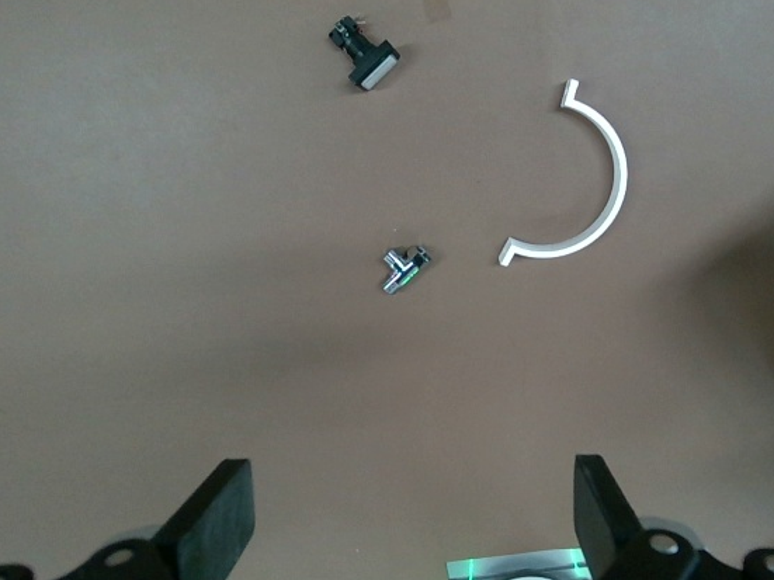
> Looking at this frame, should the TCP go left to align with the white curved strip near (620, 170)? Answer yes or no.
No.
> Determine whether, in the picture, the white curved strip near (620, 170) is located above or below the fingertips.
Above.
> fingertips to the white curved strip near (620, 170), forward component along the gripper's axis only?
15.3 inches.
